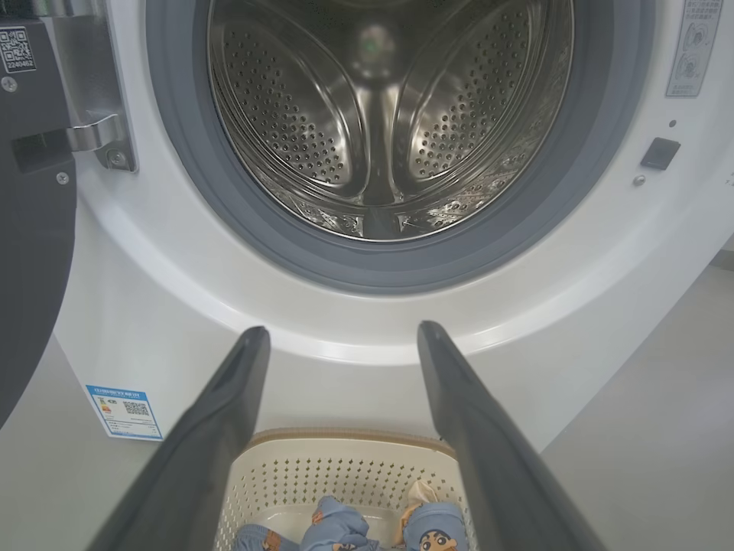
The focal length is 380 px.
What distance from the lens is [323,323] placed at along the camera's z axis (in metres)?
0.371

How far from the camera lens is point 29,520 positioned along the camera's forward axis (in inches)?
15.52

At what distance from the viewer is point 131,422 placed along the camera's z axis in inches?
17.20

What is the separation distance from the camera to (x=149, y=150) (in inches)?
9.98

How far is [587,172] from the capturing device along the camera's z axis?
0.926 feet

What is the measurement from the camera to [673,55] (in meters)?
0.236

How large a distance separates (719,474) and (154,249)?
873 millimetres

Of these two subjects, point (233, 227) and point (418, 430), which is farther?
point (418, 430)

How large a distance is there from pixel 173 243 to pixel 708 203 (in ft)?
1.372

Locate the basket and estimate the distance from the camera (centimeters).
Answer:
(354, 460), 43.3 centimeters

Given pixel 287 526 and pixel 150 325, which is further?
pixel 287 526

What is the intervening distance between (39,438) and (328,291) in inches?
17.50

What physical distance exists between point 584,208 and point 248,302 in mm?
296

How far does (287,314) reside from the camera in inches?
14.23

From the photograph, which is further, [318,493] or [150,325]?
[318,493]

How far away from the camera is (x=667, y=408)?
2.315 feet

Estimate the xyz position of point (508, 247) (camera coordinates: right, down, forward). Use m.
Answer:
(0.118, -0.023, 0.324)

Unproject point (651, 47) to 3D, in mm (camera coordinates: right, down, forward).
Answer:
(178, -143, 234)
